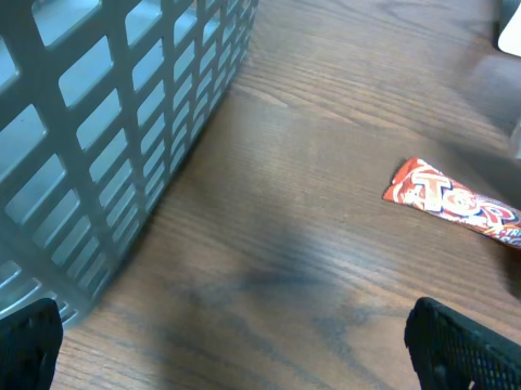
<question>Lateral offset direction of the candy wrapper relative to the TCP: left or right?</question>
<answer>right</answer>
<question>Going 9 centimetres along the direction the fingers point: short of the candy wrapper still? Answer yes or no.</question>
<answer>yes</answer>
